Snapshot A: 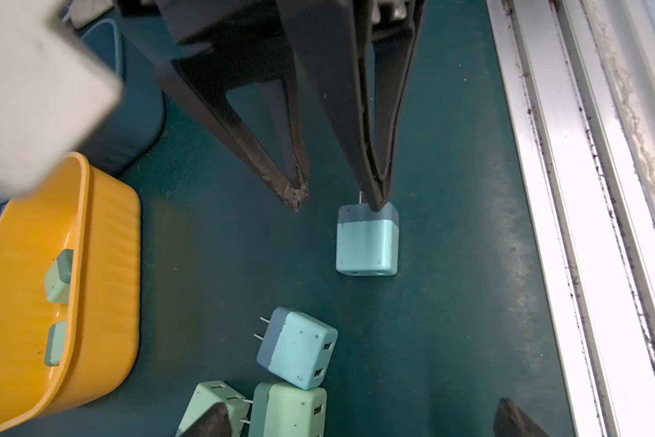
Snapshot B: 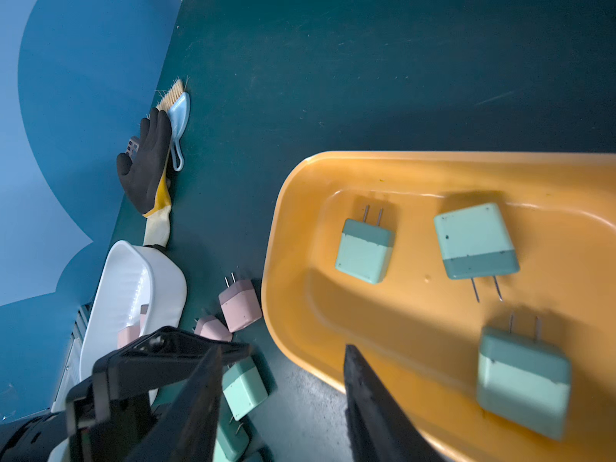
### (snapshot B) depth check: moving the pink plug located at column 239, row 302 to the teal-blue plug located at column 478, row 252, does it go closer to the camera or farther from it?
closer

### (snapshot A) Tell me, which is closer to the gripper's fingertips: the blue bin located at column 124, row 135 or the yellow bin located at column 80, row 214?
the yellow bin

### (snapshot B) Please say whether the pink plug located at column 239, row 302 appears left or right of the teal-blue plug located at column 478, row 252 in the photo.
left

